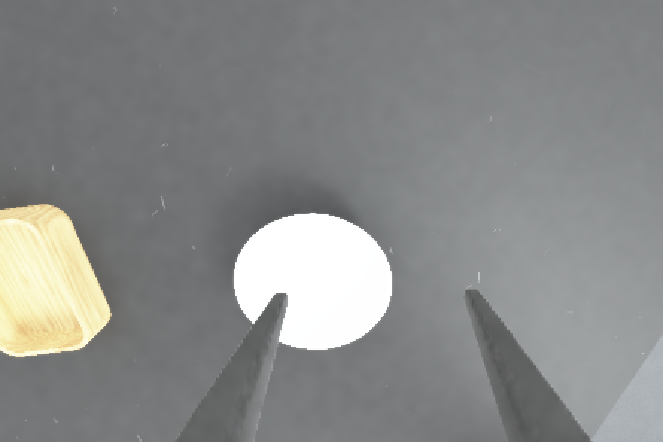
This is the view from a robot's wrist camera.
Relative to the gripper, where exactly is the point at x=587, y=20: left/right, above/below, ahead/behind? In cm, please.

15.1 centimetres to the right, then 10.9 centimetres up, then 16.3 centimetres forward

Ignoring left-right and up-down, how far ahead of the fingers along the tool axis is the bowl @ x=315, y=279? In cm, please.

12.9 centimetres

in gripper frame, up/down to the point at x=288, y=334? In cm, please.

13.4 centimetres down

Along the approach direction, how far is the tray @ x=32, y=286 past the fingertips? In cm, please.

12.3 centimetres

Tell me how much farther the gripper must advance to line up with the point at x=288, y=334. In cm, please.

10.3 centimetres

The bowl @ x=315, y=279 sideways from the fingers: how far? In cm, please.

5.0 centimetres to the left

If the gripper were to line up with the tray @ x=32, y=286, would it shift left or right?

left

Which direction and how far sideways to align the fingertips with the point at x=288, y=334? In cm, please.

7.2 centimetres to the left

